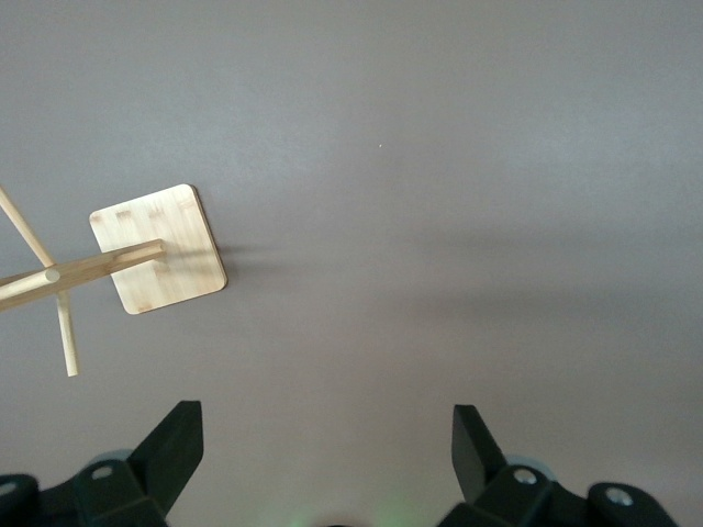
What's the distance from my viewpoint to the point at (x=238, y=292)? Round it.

64 centimeters

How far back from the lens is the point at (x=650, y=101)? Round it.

58 centimeters

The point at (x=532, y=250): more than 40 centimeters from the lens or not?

yes

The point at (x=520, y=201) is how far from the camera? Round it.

61 centimeters

